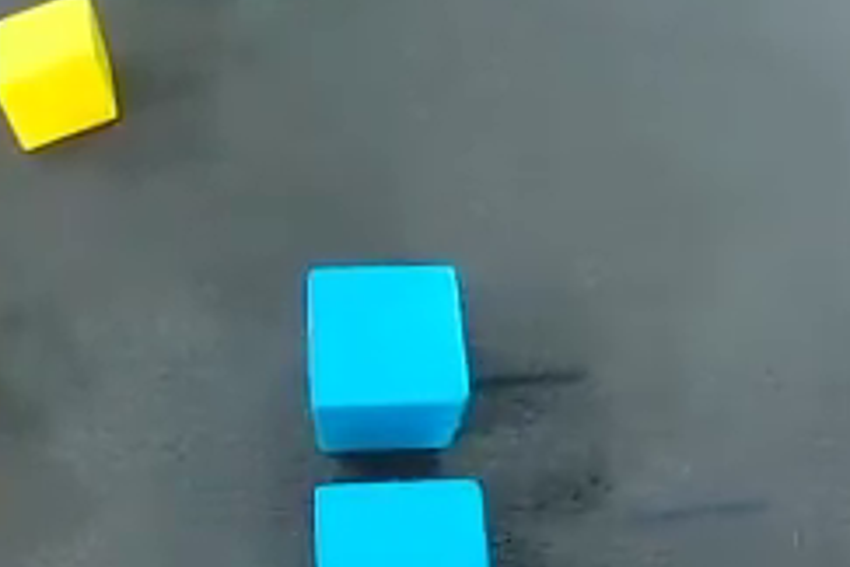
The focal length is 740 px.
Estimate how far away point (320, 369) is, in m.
0.136
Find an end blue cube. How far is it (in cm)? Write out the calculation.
Location: (390, 376)
Edge pixels: (309, 360), (466, 360)
Span in the image = 466 - 309 = 157 px
Physical span ≈ 2.9 cm
Depth = focal length · physical span / span in the image = 740 · 2.9 / 157 = 13.7 cm
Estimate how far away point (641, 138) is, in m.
0.199
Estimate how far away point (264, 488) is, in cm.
15.4
